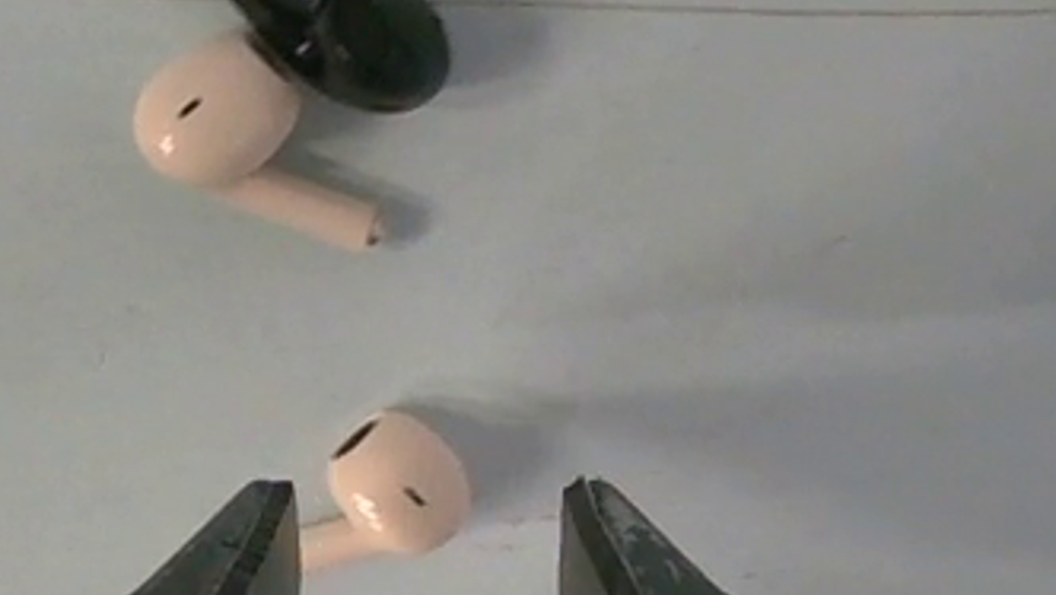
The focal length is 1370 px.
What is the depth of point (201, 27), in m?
0.153
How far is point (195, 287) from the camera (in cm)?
16.7
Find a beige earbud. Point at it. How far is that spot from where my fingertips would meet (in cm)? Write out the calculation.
Where the fingertips would meet: at (426, 507), depth ≈ 14.9 cm
Beige earbud: at (217, 103), depth ≈ 14.5 cm
Ahead = object depth - fingertip depth = 14.5 - 14.9 = -0.4 cm
Right of the fingertips ≈ -2.2 cm
Down from the fingertips ≈ -4.3 cm
Distance = √(ahead² + right² + down²) = √((-0.4)² + (-2.2)² + (-4.3)²) = 4.8 cm
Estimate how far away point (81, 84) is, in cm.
15.6
